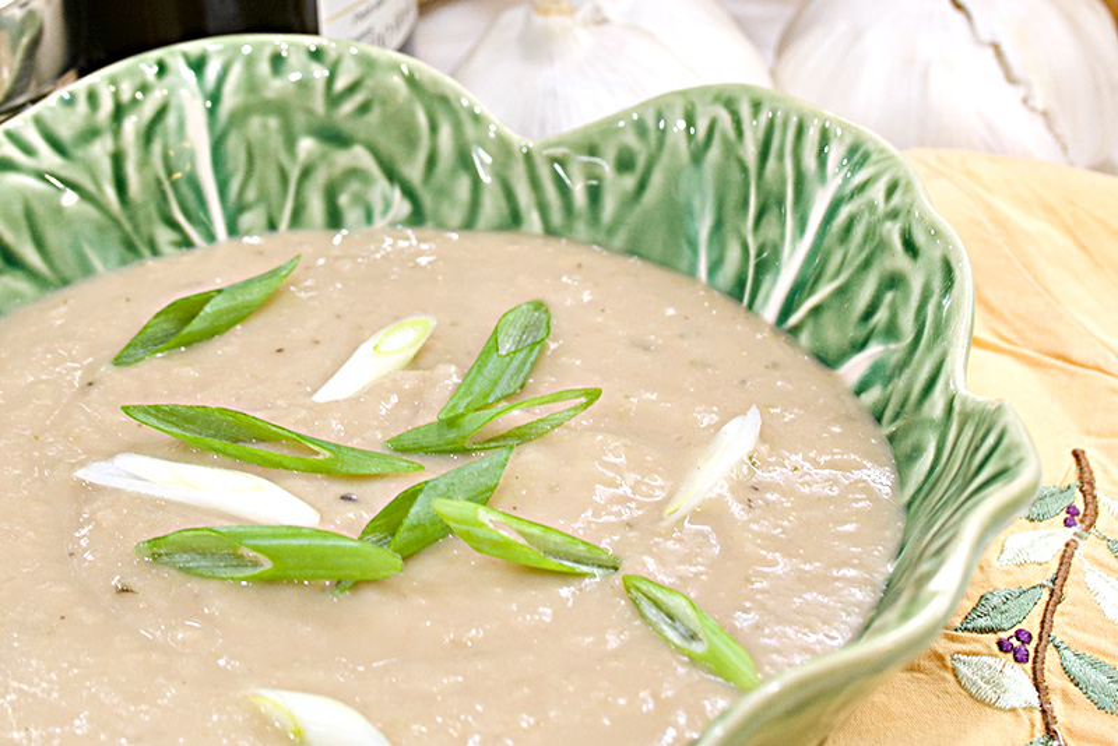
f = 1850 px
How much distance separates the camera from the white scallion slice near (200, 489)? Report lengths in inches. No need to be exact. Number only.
10
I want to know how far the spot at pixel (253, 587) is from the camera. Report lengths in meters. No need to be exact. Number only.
0.24
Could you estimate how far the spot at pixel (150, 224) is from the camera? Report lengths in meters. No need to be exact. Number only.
0.31
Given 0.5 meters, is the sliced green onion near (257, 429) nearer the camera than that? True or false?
True
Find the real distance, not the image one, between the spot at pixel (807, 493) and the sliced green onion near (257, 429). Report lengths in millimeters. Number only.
76
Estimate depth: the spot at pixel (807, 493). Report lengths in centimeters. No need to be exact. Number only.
25
